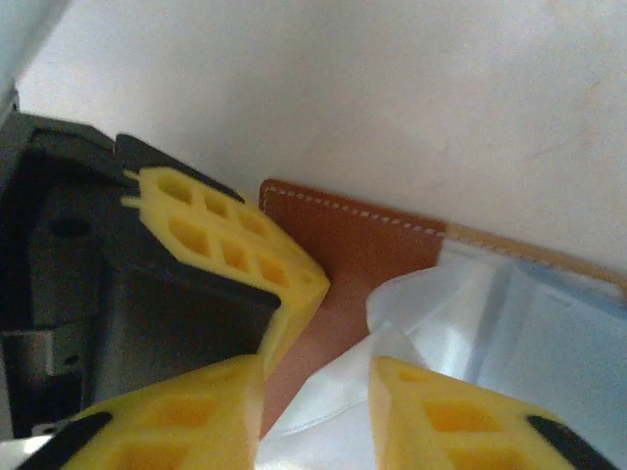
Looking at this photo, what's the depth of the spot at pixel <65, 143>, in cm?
7.8
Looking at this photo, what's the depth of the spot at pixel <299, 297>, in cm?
9.5
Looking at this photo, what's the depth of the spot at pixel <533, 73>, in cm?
8.1
